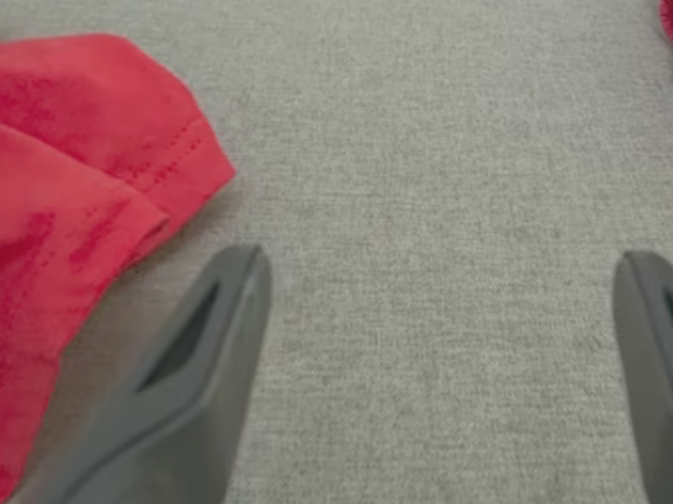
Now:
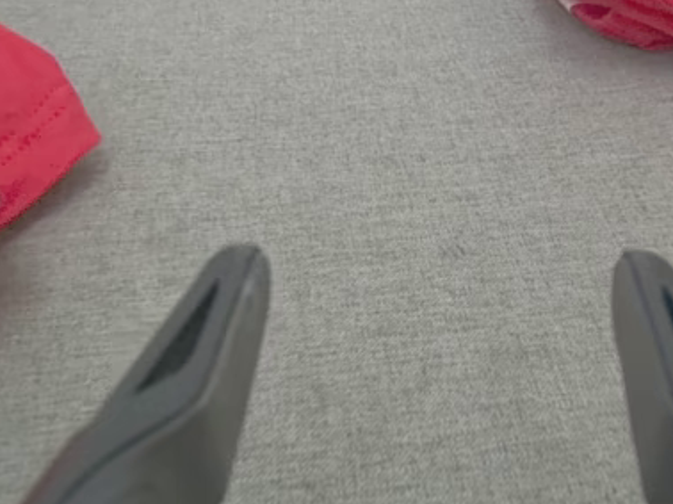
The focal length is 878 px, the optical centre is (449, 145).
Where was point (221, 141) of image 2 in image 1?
[350, 194]
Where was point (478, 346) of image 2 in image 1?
[615, 455]
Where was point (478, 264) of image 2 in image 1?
[615, 360]
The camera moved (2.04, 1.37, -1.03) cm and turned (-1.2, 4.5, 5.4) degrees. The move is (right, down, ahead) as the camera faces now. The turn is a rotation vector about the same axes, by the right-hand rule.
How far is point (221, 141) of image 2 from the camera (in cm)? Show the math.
Same point in image 1: (350, 194)
Lens distortion: small
With the camera's turn undone = (350, 194) rotated by (1.2, -4.5, -5.4) degrees = (284, 189)
Disparity in x = 284 − 221 = 63 px
Pixels from centre = 284 − 449 = -165 px
Depth = (focal length × move right − pixels from centre × move ahead) / disparity = (878 × 2.04 − (-165) × (-1.03)) / 63 = (1791.12 − 169.95) / 63 = 1621.17 / 63 = 25.7 cm
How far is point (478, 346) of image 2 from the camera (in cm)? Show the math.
Same point in image 1: (615, 455)
Lens distortion: small
With the camera's turn undone = (615, 455) rotated by (1.2, -4.5, -5.4) degrees = (571, 417)
Disparity in x = 571 − 478 = 93 px
Pixels from centre = 571 − 449 = 122 px
Depth = (focal length × move right − pixels from centre × move ahead) / disparity = (878 × 2.04 − 122 × (-1.03)) / 93 = (1791.12 − (-125.66)) / 93 = 1916.78 / 93 = 20.6 cm
